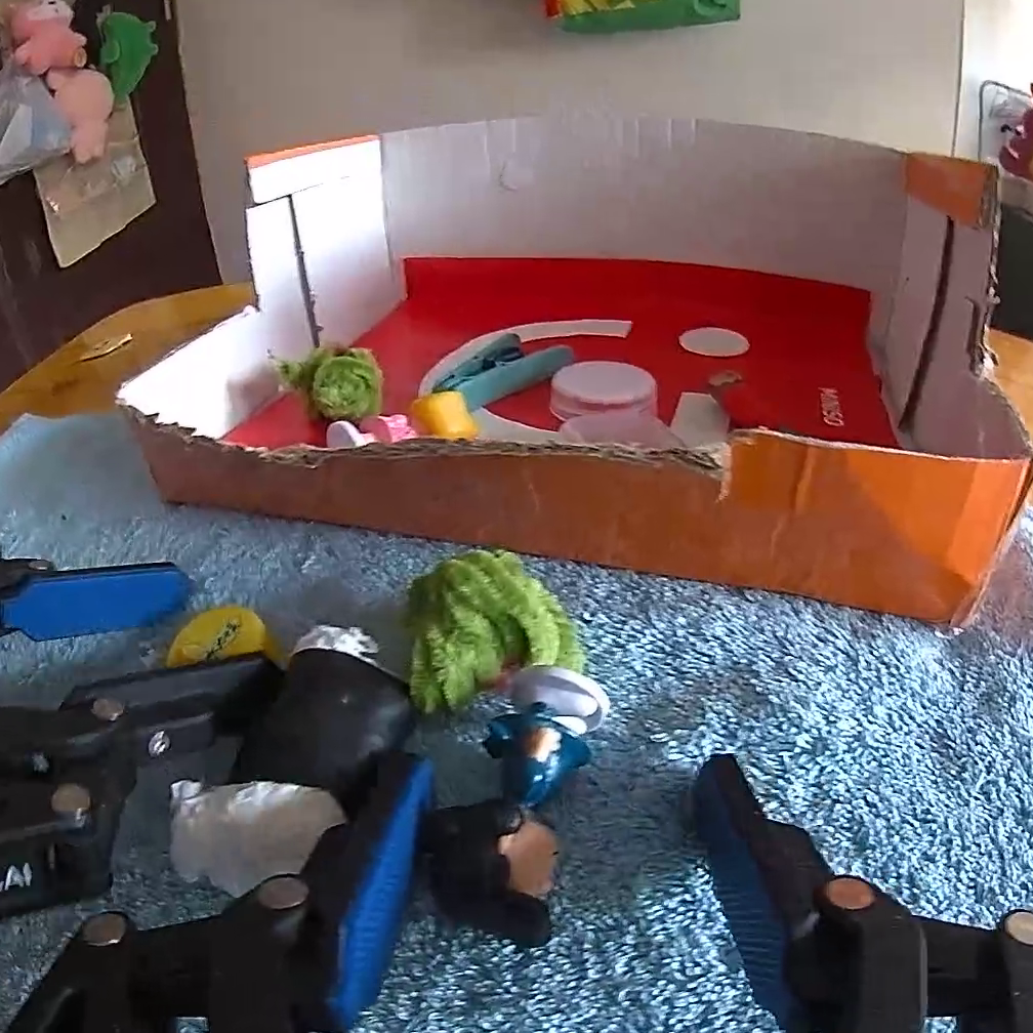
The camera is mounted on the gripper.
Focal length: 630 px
Question: Determine the physical width of the green toy near (477, 618).
Answer: about 3.2 cm

Question: What's the 3D distance the green toy near (477, 618) to the yellow cap near (226, 632)?
Answer: about 6.7 cm

